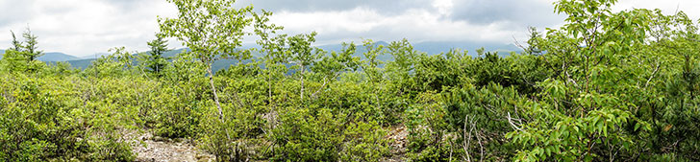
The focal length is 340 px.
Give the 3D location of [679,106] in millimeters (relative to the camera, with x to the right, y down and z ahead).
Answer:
(3199, 252, 3348)

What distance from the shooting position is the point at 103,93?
981 centimetres

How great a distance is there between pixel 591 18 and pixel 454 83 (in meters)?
7.10

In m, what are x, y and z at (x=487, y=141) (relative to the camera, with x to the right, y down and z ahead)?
(2.07, 0.92, 5.21)

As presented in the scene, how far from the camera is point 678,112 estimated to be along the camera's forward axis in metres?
3.37

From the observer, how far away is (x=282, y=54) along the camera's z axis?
7.77 metres

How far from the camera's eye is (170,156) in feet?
21.1

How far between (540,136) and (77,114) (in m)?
5.80

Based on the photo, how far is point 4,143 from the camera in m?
4.61

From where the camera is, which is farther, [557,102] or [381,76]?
[381,76]

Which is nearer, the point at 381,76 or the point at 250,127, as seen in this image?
the point at 250,127

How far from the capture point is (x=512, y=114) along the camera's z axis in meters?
4.63

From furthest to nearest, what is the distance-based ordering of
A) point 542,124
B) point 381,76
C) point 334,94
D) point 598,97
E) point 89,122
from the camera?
point 381,76, point 334,94, point 89,122, point 542,124, point 598,97

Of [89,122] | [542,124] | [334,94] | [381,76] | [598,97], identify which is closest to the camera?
[598,97]

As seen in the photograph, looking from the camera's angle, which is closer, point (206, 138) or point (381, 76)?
point (206, 138)

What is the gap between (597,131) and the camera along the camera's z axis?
348 centimetres

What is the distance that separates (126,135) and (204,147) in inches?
105

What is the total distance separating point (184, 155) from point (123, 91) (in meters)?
3.58

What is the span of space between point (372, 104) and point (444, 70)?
123 inches

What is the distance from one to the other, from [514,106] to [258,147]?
441cm

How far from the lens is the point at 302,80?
26.5ft

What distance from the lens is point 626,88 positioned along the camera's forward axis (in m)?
3.68

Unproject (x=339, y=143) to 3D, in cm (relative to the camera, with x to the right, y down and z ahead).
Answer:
(-17, 103, 566)
